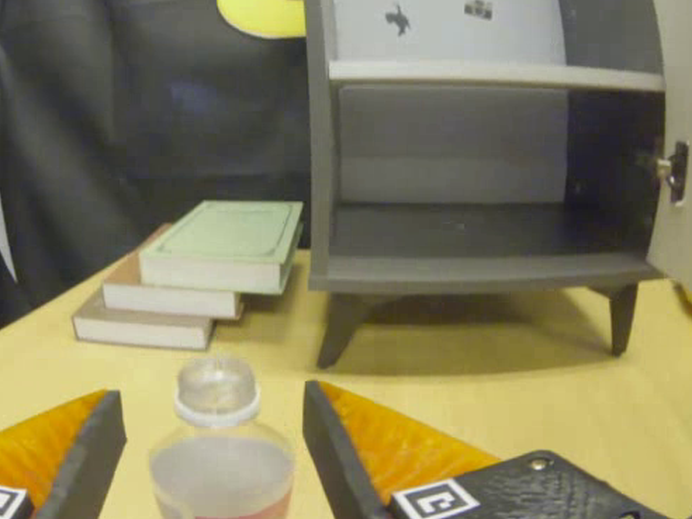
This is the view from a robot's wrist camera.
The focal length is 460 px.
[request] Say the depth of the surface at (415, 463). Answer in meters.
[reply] Roughly 0.109m.
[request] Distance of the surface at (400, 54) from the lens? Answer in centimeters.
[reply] Estimated at 62.6cm.
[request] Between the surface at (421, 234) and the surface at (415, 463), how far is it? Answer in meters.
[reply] About 0.453m, straight-line.
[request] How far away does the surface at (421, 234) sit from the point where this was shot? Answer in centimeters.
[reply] Somewhere near 54.6cm.
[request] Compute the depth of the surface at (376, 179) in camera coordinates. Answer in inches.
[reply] The camera is 26.3in from the surface at (376, 179).
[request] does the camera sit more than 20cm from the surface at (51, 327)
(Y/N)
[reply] Y.
